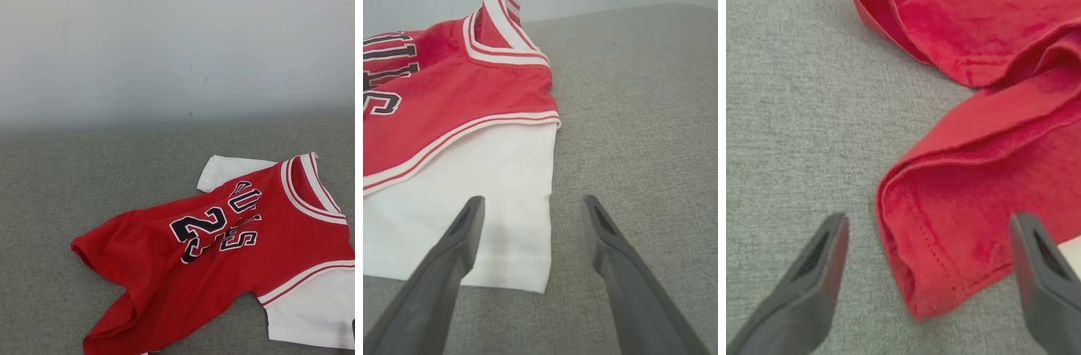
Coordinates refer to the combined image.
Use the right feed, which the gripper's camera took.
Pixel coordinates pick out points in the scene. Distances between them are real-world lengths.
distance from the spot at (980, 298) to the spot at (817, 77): 11.2 cm
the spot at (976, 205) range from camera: 14.9 cm
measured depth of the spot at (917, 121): 17.0 cm
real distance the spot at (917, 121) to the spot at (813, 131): 4.3 cm
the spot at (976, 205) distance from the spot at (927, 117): 4.6 cm
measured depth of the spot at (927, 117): 17.3 cm
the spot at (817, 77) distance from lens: 17.5 cm
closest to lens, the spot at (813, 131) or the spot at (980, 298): the spot at (980, 298)
